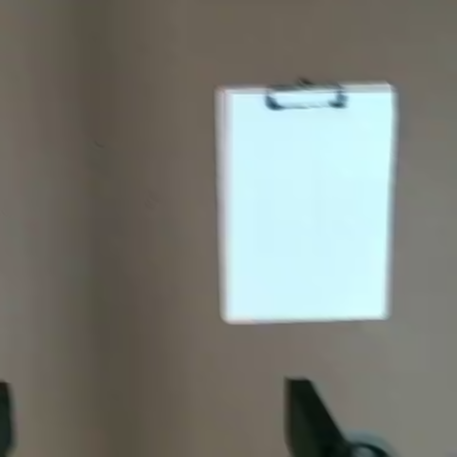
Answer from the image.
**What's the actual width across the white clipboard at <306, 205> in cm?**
22.3 cm

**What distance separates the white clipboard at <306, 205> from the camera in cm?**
60.9 cm

